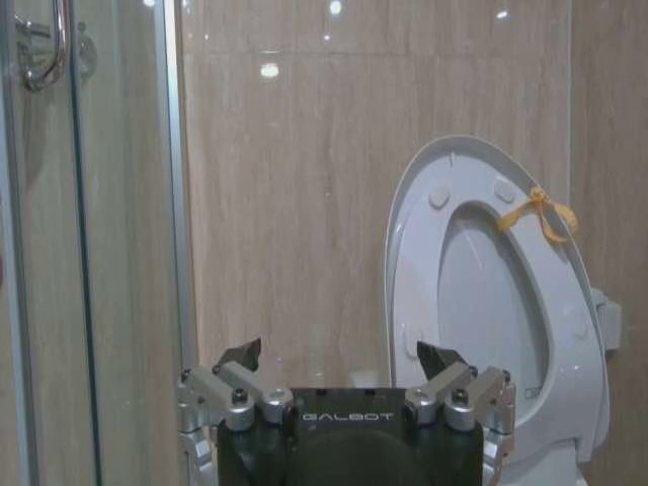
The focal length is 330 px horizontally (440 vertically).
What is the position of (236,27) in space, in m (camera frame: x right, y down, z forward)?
(-0.208, -0.391, 0.772)

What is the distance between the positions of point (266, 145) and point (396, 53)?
371 mm

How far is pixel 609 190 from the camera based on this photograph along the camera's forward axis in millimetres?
794

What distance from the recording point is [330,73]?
80.1cm

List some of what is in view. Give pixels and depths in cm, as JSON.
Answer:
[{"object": "raised lid", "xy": [486, 282], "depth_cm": 60.2}]

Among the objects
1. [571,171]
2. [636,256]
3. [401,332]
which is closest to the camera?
[401,332]

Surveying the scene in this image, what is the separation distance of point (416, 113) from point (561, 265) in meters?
0.425

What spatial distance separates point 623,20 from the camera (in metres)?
0.746

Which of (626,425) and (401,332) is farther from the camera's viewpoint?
(626,425)

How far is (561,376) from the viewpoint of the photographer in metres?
0.528

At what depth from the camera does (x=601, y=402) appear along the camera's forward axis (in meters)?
0.518

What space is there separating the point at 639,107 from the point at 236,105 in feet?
2.997

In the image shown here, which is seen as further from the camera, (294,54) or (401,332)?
(294,54)

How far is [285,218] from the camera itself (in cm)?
78.9

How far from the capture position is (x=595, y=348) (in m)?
0.534

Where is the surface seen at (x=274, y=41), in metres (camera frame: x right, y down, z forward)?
(-0.119, -0.373, 0.783)

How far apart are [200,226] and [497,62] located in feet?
2.686

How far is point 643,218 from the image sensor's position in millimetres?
721
